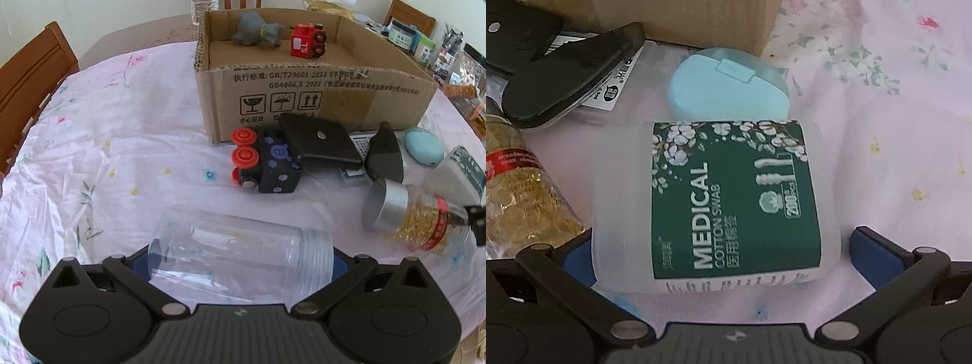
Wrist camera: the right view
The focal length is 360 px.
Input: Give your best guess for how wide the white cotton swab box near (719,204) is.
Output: 0.081 metres.
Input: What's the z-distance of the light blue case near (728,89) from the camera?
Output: 0.161 metres.
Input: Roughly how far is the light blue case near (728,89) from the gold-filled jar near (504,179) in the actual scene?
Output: 0.104 metres.
